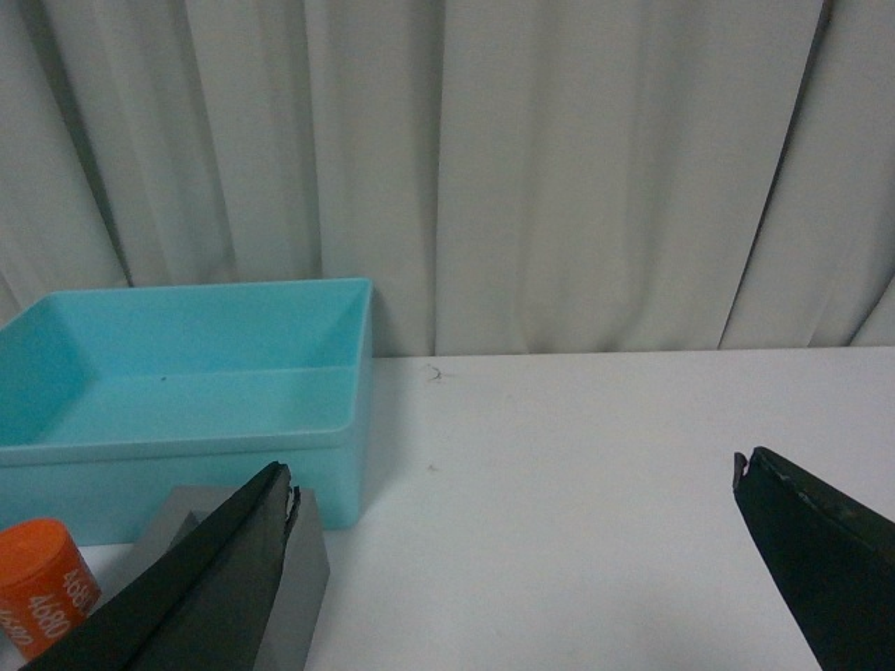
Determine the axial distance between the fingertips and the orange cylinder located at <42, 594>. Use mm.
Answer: 114 mm
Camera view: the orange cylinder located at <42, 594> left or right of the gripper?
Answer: Left
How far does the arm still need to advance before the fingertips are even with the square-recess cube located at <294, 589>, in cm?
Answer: 12.3 cm
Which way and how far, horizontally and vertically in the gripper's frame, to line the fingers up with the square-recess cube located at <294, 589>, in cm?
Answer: Left 9.5 cm, down 20.5 cm
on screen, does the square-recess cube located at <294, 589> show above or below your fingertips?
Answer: Below
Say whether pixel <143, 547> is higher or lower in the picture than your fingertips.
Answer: Lower
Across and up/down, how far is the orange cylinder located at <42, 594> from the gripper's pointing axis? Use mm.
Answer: Left 229 mm, down 199 mm
